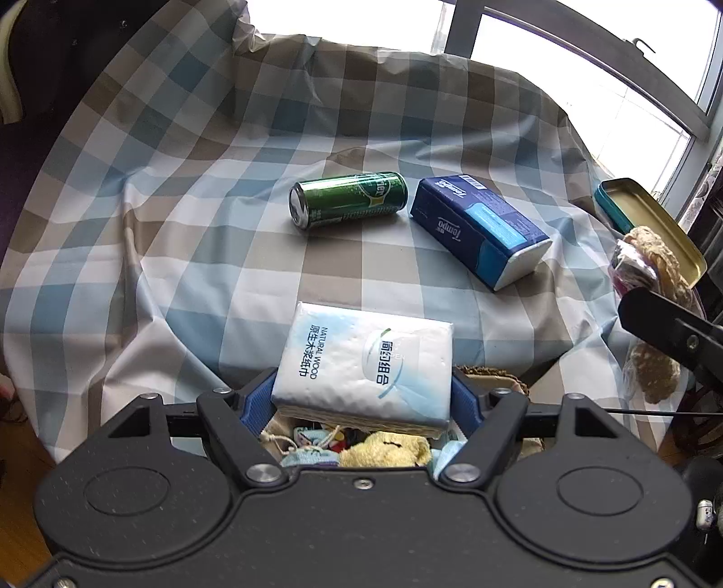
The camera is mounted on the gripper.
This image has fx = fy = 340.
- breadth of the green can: 5.2 centimetres
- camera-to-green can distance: 36.4 centimetres
